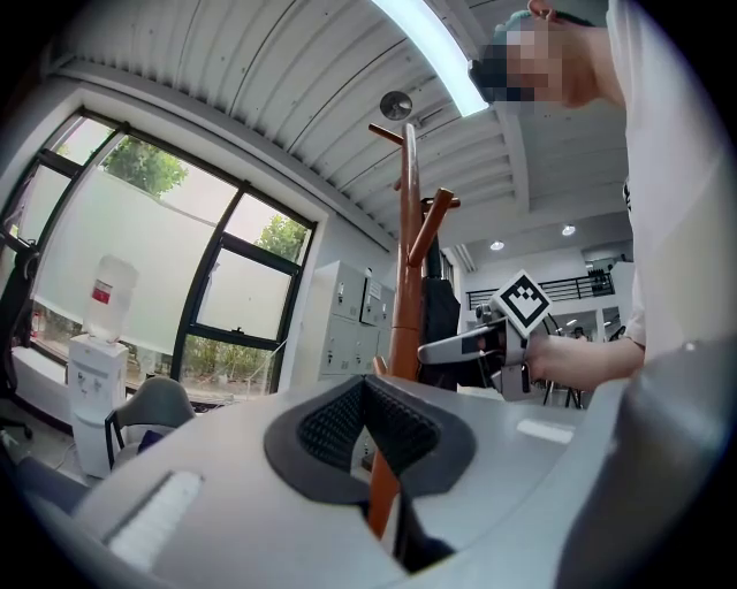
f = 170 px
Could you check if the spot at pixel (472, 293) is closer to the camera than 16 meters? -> yes
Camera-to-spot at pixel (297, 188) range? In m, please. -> 1.63 meters
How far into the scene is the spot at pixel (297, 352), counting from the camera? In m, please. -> 1.41 meters
